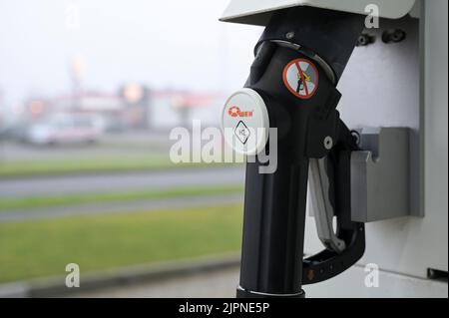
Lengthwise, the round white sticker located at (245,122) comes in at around 63 millimetres.
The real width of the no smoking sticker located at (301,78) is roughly 39 millimetres.
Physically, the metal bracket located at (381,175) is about 103 millimetres in length.
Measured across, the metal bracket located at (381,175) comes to 64 millimetres.
